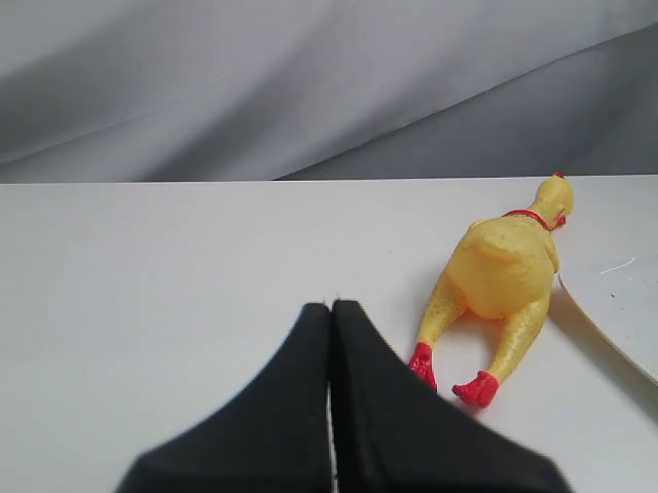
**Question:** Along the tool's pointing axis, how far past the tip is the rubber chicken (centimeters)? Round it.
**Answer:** ~22 centimeters

